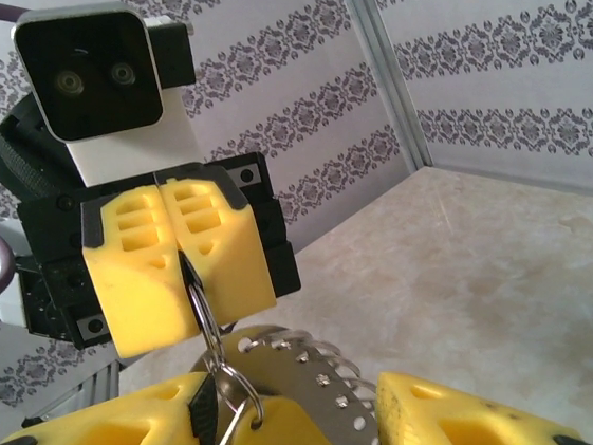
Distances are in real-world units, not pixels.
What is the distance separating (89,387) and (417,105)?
808mm

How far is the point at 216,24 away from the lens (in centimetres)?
69.7

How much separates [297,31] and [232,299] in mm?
734

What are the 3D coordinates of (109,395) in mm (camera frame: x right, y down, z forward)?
(-309, 286, 670)

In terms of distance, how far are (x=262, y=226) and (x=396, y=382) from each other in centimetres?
11.5

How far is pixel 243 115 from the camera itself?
29.54 inches

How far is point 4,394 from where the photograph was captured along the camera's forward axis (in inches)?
27.54

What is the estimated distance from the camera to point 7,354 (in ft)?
2.26

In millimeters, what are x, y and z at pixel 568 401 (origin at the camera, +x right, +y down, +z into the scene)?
(230, 151, 345)

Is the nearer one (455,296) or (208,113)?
(455,296)

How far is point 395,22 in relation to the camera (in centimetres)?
74.7

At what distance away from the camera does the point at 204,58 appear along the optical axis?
70.3 centimetres

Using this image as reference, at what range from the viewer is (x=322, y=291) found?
0.65 m

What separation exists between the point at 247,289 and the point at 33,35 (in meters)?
0.11

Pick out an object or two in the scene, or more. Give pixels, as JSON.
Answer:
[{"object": "silvery chain fringe", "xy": [321, 378]}, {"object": "keyring", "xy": [202, 314]}]

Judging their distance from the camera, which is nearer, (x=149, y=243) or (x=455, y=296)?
(x=149, y=243)

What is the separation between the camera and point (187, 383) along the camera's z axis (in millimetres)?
82

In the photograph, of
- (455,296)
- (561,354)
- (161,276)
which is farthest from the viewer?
(455,296)
